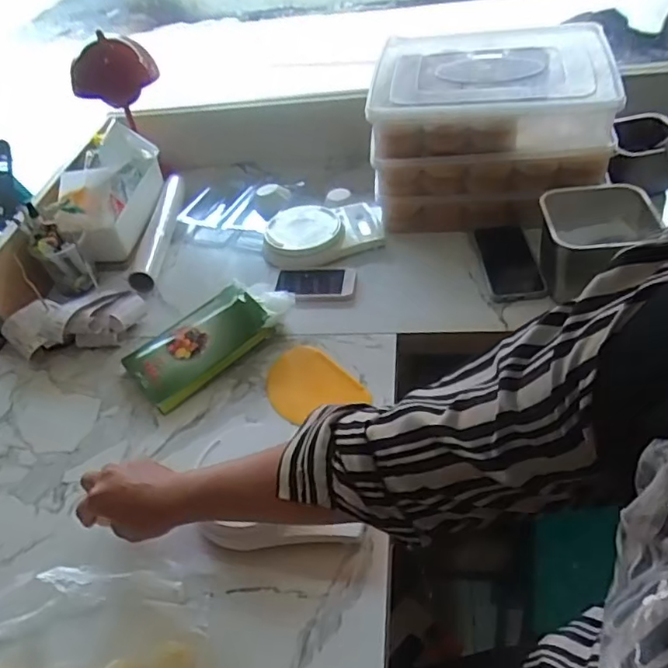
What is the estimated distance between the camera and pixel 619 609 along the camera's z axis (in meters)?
0.253

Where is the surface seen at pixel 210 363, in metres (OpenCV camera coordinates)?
(-0.163, 0.039, 0.779)

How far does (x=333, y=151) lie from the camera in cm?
117.0

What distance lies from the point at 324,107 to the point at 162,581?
84.3cm

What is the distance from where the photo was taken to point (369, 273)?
3.024ft

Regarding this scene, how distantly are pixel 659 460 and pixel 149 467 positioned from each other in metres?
0.485

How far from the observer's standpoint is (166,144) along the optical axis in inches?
44.77

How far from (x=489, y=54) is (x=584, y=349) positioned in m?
0.847

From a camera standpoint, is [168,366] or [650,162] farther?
[650,162]

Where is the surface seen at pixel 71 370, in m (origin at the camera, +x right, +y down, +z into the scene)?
(-0.379, 0.052, 0.846)

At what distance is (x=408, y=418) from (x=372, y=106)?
2.059ft

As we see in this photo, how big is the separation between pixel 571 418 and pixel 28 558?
0.607 m

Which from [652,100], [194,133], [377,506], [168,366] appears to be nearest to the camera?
[377,506]

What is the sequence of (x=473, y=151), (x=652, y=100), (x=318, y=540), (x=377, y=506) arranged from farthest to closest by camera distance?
(x=652, y=100), (x=473, y=151), (x=318, y=540), (x=377, y=506)

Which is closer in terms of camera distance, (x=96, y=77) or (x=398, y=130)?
(x=398, y=130)

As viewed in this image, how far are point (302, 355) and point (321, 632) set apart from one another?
1.176 ft

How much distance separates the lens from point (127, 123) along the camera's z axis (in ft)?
3.714

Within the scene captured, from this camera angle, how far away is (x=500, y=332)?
2.578 ft

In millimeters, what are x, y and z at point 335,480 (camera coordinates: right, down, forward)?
(1, 107, 428)

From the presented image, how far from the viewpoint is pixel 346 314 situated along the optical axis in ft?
2.790

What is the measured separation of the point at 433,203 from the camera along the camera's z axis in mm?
924

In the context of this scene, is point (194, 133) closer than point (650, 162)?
No

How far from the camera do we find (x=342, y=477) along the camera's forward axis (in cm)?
42.3
